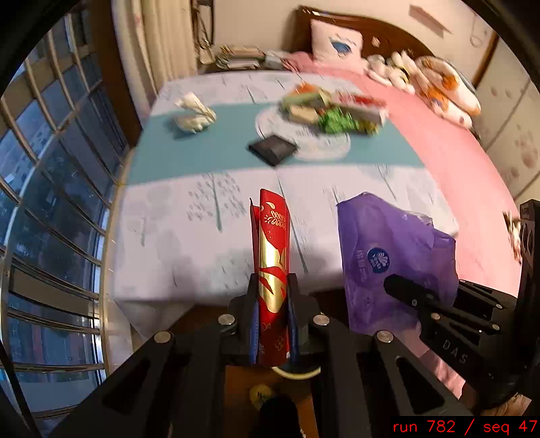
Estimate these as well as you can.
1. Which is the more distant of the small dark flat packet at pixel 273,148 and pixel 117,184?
pixel 117,184
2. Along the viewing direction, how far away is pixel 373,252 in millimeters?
154
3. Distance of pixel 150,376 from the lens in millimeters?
44
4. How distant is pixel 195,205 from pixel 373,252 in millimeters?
237
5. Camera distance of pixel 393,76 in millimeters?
1004
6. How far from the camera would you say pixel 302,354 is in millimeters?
62
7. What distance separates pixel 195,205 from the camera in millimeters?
286
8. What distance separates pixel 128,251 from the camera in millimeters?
244
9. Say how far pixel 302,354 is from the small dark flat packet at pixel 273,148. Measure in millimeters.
322
